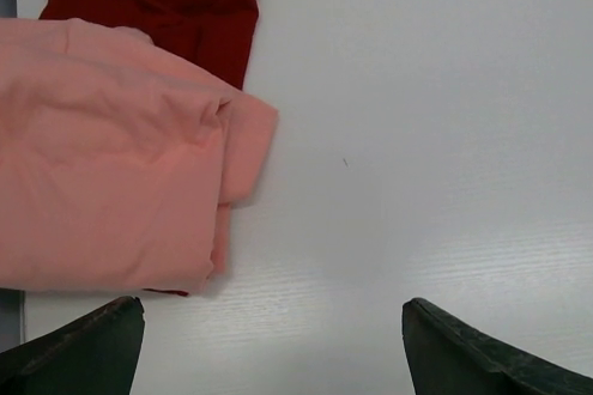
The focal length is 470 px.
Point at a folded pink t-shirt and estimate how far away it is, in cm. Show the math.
Location: (84, 176)
Endpoints: (88, 290), (119, 28)
Span in the image = sqrt((119 - 88)**2 + (290 - 28)**2) = 264 px
Real span ~ 20.5 cm
Distance from the camera = focal length * real span / span in the image = 470 * 20.5 / 264 = 36.5 cm
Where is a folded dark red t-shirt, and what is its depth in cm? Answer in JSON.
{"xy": [192, 8], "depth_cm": 42.0}
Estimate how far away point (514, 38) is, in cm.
42.6
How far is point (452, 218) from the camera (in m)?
0.396
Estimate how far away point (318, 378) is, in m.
0.373
